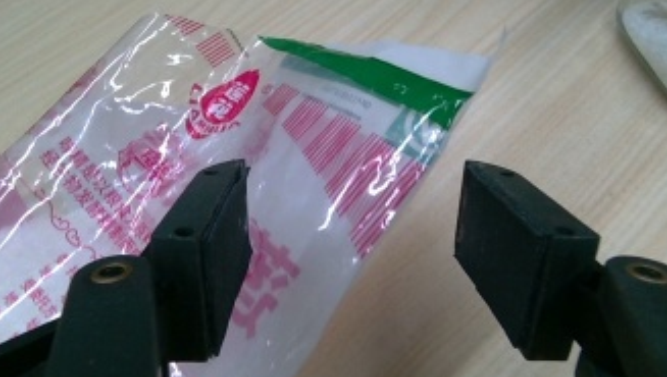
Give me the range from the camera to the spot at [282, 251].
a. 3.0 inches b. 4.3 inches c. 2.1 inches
b
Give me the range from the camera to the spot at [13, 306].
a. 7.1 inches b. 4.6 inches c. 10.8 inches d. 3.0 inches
b
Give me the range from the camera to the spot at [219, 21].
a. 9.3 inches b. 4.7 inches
a
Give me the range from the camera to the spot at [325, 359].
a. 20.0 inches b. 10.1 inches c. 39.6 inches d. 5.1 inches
d
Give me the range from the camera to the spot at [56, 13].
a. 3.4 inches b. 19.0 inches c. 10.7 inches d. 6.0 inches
c
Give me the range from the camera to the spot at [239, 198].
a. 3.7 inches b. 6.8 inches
a
